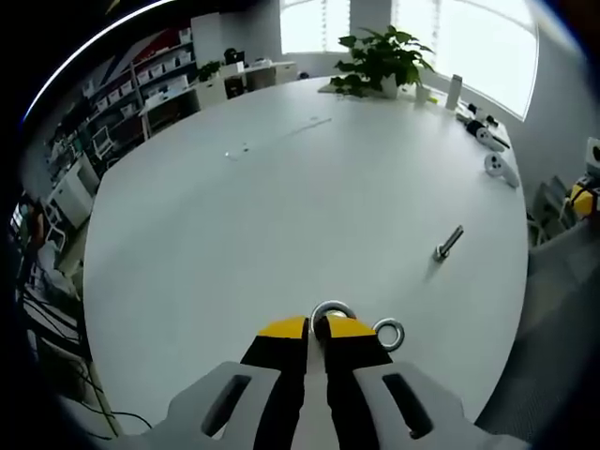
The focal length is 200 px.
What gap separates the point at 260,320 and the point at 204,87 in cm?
291.4

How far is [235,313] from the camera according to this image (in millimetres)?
188

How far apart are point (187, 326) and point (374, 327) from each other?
0.205 m

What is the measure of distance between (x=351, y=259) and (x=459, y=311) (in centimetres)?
15.6

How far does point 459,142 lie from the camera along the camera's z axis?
453 mm

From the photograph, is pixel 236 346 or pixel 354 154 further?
pixel 354 154

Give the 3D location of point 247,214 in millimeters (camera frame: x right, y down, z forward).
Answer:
(-92, -20, 274)

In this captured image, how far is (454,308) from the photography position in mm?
177

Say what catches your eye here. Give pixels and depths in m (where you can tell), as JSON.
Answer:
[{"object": "stud", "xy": [448, 243], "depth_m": 0.194}, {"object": "washer", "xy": [335, 307]}]

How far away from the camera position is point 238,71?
199.1 cm

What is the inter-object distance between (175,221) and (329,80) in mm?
1152

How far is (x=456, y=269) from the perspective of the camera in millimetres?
208

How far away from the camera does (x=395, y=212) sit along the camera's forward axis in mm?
271

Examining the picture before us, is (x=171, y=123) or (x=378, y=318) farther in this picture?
(x=171, y=123)

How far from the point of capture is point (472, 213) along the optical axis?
26.9 cm

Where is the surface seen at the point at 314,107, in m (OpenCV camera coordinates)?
(0.008, -0.397, 0.564)

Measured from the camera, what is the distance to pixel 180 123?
622mm

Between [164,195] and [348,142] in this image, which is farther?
[348,142]
